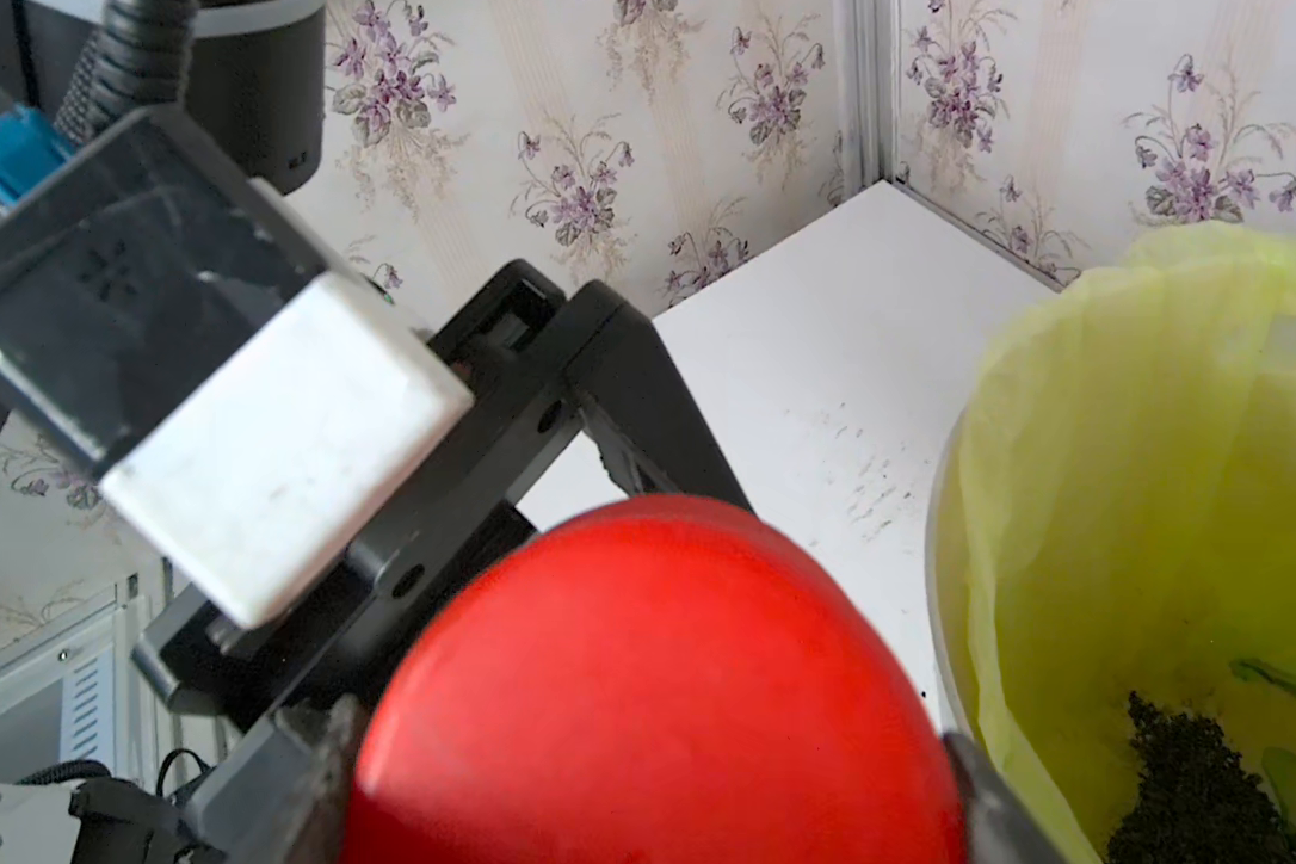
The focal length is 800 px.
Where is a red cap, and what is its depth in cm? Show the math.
Location: (655, 813)
Opposite edges: (357, 768), (948, 768)
Apparent span = 948 − 357 = 591 px
Real span ≈ 6.0 cm
Depth = focal length × real span ÷ apparent span = 800 × 6.0 ÷ 591 = 8.1 cm
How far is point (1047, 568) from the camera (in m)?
0.319
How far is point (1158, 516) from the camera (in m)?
0.343
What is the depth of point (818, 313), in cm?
73.7
